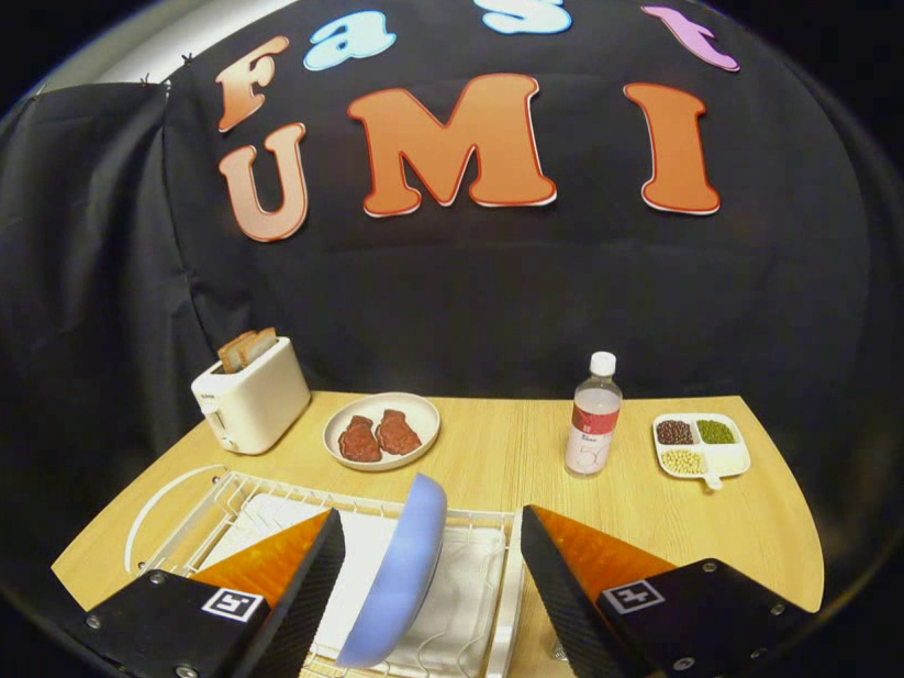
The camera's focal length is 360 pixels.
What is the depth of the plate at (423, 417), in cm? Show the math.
Real size ≈ 19.6 cm
Edges: (325, 446), (440, 417)
Size in pixels = √((440 - 325)² + (446 - 417)²) = 119 px
Depth = focal length × real size / size in pixels = 360 × 19.6 / 119 = 59.3 cm
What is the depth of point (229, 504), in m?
0.436
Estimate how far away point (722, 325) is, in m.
0.489
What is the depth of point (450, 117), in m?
0.460
